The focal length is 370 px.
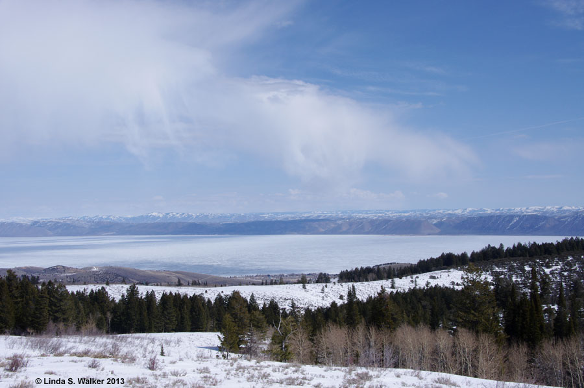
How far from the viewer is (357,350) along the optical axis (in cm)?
4000

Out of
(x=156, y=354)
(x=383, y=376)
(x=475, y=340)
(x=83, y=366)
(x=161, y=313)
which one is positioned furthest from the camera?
(x=161, y=313)

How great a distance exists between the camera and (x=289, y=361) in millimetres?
32062

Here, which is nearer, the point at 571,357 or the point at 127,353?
the point at 127,353

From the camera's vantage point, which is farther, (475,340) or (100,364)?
(475,340)

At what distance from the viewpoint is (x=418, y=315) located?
5512cm

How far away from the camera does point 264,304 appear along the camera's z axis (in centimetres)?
6675

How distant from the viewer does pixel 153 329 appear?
59656 millimetres

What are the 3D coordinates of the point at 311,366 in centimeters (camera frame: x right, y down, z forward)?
(86, 752, 1622)

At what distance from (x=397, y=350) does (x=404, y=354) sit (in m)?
1.40

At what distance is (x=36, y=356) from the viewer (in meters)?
13.4

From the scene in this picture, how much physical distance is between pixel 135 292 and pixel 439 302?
54.1 meters

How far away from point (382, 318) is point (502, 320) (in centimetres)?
1844

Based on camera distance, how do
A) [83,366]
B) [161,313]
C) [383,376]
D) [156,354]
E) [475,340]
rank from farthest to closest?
[161,313]
[475,340]
[156,354]
[383,376]
[83,366]

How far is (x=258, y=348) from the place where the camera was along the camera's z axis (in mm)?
41031

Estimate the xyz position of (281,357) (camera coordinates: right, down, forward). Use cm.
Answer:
(-88, 1429, 3266)

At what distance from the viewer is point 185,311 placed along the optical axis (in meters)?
64.4

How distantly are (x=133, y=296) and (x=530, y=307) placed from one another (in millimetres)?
57483

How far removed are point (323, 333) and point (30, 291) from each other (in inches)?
1609

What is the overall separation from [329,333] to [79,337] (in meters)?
25.8

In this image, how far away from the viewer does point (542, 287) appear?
74.5 m

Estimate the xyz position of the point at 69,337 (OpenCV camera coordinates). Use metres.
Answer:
(-14.38, 9.27, 24.05)
